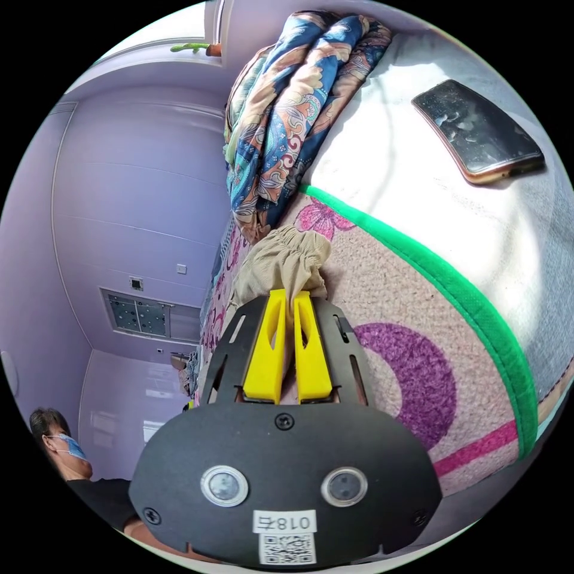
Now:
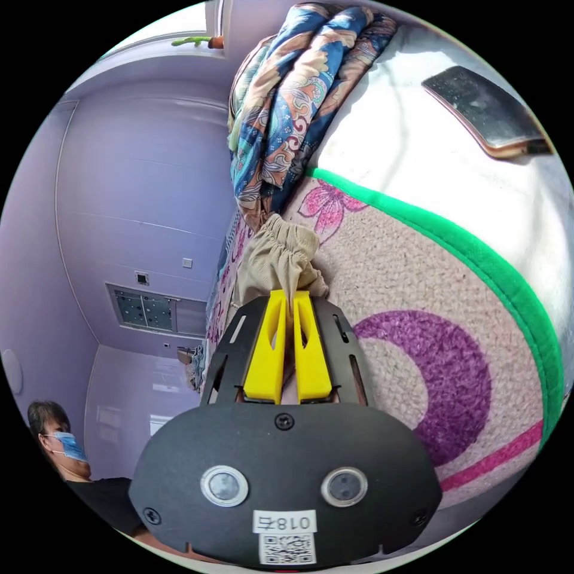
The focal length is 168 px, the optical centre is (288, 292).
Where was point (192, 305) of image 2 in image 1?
[186, 311]
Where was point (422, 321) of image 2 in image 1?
[396, 333]
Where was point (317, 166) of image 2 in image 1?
[310, 184]
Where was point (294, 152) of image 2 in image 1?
[288, 169]
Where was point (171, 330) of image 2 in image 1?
[164, 335]
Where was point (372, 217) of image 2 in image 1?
[359, 238]
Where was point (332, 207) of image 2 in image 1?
[323, 225]
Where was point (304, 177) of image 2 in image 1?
[298, 193]
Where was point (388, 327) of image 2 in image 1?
[369, 337]
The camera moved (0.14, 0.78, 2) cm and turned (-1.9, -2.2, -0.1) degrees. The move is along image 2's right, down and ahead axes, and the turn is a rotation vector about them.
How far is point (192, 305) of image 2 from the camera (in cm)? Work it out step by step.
In image 1: (186, 311)
Lens distortion: too large to triangulate
Depth ≈ 203.6 cm
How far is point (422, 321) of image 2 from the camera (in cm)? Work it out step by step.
In image 1: (396, 333)
Lens distortion: too large to triangulate
Depth ≈ 8.0 cm
